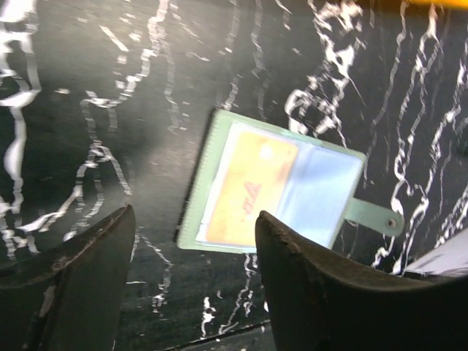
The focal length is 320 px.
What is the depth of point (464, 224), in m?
0.396
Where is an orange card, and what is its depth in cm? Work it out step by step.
Position in the image: (264, 155)
Opposite edges: (234, 244), (270, 136)
Apparent size = √((270 - 234)² + (244 - 136)²) = 114 px
Physical size ≈ 9.0 cm
Distance from the camera = focal length × physical size / apparent size = 320 × 9.0 / 114 = 25.3 cm
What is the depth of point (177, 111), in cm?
20.6
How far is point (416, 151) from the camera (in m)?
0.313
